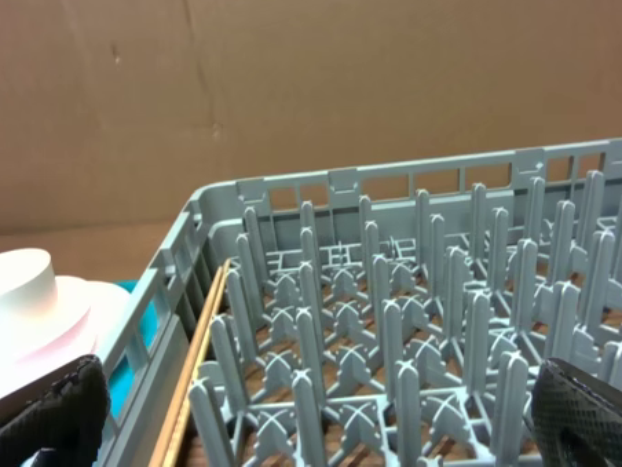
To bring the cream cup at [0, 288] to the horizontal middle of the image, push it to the right.
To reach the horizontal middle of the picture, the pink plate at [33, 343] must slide right.
